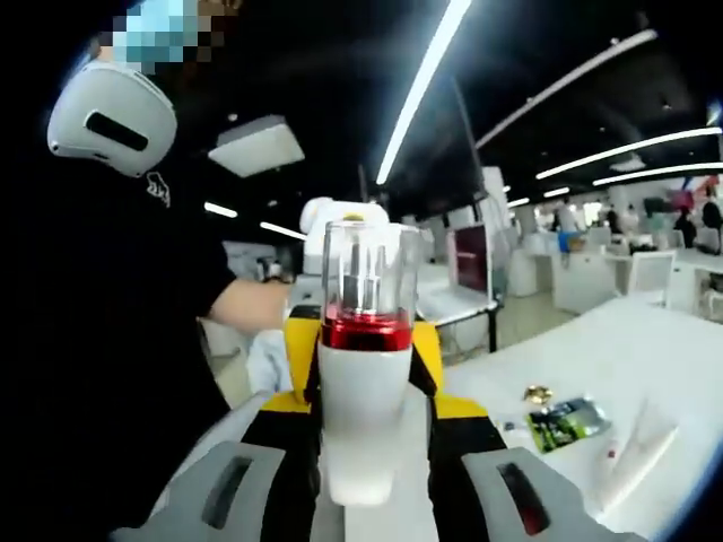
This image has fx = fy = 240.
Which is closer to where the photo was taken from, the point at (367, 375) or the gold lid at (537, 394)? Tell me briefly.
The point at (367, 375), I think.
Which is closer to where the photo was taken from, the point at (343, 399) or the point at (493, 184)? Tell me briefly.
The point at (343, 399), I think.
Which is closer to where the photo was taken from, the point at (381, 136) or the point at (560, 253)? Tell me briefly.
The point at (560, 253), I think.
